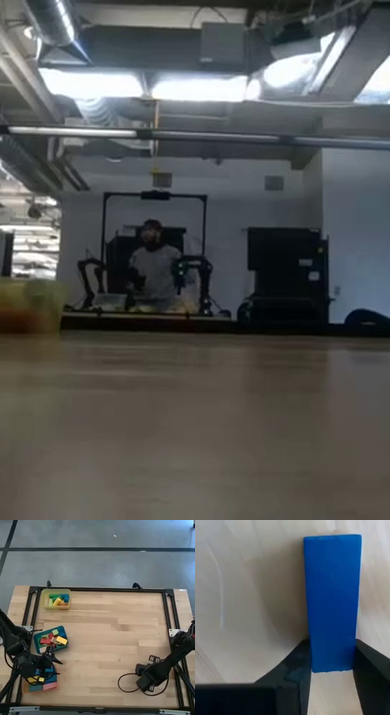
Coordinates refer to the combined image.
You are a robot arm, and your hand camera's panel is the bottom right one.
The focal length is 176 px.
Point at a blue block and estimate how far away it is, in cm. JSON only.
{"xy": [331, 601], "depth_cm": 7.8}
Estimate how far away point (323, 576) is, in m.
0.073
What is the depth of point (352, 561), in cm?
7.2
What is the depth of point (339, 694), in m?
0.115
